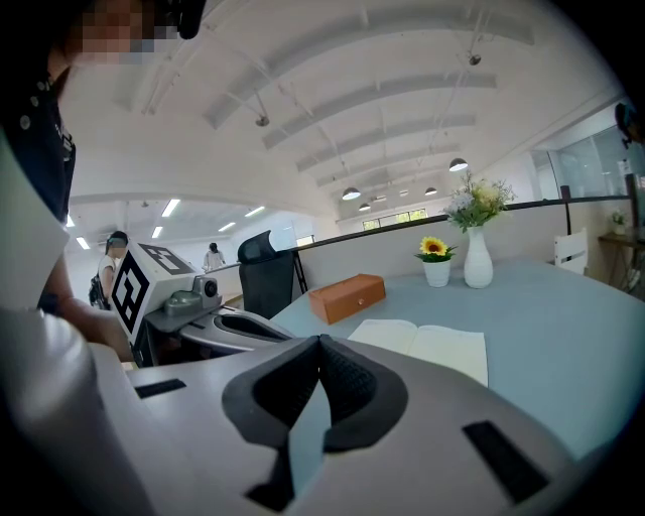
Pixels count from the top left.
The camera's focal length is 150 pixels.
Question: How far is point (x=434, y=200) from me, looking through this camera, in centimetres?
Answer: 457.3 centimetres

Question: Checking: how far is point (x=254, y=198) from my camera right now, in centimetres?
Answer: 303.2 centimetres

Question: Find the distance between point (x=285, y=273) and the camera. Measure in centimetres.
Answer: 82.4 centimetres

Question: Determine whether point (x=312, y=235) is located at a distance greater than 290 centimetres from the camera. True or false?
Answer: true

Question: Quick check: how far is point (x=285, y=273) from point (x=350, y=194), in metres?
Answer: 3.659 metres

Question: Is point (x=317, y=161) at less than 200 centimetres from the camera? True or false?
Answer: false

